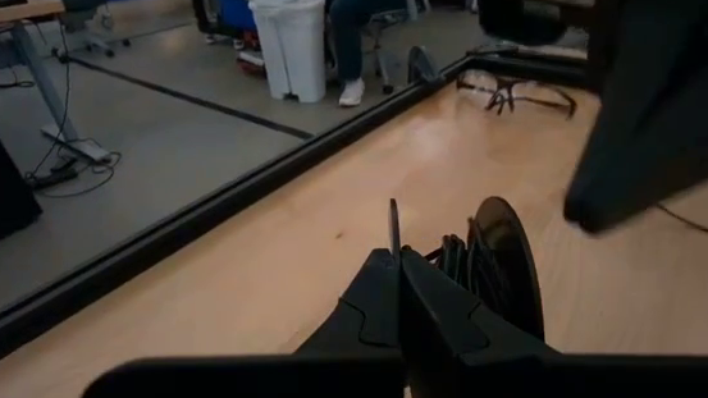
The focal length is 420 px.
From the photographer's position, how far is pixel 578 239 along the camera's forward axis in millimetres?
296

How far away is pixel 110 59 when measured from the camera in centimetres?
372.1

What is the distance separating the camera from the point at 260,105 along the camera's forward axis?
264.0 centimetres

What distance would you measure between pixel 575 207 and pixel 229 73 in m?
3.43

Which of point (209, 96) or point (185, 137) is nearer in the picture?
point (185, 137)

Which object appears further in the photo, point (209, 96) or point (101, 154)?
point (209, 96)

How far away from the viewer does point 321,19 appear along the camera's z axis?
2446 millimetres

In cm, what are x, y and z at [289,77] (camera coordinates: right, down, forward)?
(-41.0, -78.1, 266.1)

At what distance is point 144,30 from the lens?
4.50 m

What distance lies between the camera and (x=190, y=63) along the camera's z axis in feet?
11.48

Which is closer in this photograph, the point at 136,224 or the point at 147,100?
the point at 136,224

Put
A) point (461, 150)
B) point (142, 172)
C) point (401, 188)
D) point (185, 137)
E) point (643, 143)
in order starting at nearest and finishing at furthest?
point (643, 143) → point (401, 188) → point (461, 150) → point (142, 172) → point (185, 137)

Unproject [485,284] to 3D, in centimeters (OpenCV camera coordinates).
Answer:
(4.2, 2.7, 13.1)

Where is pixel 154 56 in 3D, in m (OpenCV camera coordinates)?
(-1.779, -1.266, 3.696)

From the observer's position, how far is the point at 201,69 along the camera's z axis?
10.884 feet

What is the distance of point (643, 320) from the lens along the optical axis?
23.6 cm

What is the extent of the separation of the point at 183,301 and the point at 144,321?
0.083ft

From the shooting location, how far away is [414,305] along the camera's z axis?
0.08 meters

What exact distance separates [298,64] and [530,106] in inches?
89.83

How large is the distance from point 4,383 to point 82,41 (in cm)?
452.4

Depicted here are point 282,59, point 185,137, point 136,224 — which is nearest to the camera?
point 136,224

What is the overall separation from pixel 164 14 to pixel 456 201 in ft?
17.89

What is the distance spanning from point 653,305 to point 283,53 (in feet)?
8.55
